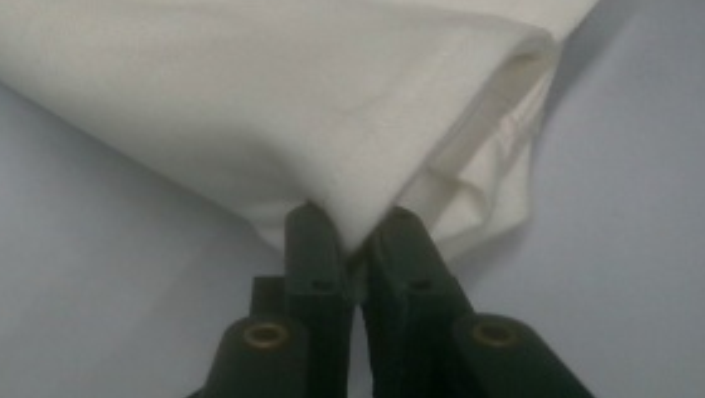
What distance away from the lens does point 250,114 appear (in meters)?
0.100

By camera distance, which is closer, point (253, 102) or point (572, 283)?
point (253, 102)

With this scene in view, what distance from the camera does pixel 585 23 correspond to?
17.2 centimetres

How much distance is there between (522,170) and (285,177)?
57 millimetres

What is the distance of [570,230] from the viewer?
139 millimetres

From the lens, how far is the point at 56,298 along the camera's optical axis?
0.399 feet

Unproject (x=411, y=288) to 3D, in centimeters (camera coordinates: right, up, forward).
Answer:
(0.8, -1.3, 7.7)

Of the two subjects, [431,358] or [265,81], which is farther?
[265,81]

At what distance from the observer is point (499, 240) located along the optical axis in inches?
5.14

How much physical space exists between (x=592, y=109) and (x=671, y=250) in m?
0.043

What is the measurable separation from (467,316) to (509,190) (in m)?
0.053

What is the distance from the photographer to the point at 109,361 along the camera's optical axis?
0.380 ft

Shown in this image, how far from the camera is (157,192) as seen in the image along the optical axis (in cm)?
13.7

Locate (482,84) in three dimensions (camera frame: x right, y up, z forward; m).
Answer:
(0.023, 0.021, 0.104)

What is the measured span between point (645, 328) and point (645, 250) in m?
0.019

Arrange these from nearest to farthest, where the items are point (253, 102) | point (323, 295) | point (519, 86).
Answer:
point (323, 295) → point (253, 102) → point (519, 86)

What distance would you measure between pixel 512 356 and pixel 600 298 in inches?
2.89

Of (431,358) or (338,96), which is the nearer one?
(431,358)

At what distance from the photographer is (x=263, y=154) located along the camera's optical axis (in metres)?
0.100

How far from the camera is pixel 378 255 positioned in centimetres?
8.7

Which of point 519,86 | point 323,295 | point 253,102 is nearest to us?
point 323,295

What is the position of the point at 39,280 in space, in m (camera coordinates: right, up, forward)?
(-0.075, -0.020, 0.123)

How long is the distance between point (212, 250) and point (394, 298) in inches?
2.60
